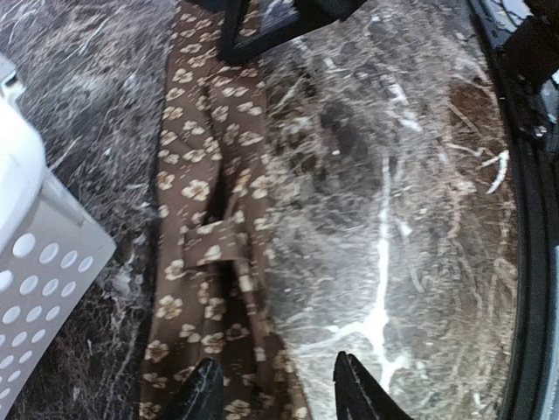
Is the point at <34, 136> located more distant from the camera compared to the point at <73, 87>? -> Nope.
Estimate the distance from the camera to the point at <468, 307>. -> About 0.149 m from the camera.
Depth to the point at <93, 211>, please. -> The depth is 0.147 m.
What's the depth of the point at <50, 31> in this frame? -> Depth: 0.192 m.
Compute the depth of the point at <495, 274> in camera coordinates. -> Around 0.158 m.
